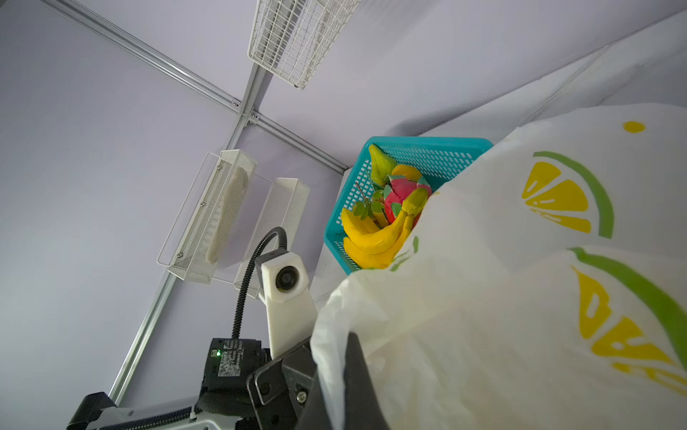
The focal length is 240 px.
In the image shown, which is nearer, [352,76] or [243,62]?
[352,76]

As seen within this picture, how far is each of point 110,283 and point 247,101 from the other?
1.856ft

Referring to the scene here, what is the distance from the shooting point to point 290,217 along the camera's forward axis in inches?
26.90

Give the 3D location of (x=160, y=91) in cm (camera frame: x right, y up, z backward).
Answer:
(-51.0, 31.0, -68.3)

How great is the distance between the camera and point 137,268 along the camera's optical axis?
62.5 cm

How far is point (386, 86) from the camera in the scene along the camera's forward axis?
0.523 metres

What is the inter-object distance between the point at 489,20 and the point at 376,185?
0.993ft

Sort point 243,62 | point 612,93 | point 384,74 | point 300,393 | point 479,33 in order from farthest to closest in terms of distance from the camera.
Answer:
1. point 243,62
2. point 384,74
3. point 479,33
4. point 612,93
5. point 300,393

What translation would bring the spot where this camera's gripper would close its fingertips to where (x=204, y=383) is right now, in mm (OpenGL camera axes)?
(-129, -109, -138)

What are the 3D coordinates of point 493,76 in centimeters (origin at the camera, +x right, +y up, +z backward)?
(27.2, 21.7, -42.4)

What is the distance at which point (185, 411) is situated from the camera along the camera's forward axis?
288mm

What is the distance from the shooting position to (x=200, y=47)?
59.3 cm

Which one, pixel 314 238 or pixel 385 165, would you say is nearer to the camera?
pixel 385 165

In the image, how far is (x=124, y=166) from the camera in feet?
2.068

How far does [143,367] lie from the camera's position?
2.007 feet

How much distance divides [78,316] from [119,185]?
302 mm

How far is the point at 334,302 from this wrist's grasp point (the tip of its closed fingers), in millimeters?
15

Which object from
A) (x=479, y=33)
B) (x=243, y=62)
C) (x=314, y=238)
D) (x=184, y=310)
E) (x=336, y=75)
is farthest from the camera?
(x=314, y=238)

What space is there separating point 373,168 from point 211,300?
1.902ft

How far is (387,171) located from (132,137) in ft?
2.228

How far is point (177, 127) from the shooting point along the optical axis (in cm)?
69.6

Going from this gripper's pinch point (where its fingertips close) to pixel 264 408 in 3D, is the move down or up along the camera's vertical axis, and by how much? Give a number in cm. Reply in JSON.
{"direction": "down", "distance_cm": 9.3}

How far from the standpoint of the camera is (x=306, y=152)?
875 mm

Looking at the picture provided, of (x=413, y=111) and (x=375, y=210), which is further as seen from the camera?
(x=413, y=111)

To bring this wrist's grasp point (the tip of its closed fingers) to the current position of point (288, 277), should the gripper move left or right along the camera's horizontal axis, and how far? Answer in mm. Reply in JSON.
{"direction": "left", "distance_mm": 43}

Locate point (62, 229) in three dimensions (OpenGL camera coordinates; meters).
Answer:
(-0.653, -0.049, -0.564)

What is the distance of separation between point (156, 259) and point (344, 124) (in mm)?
621
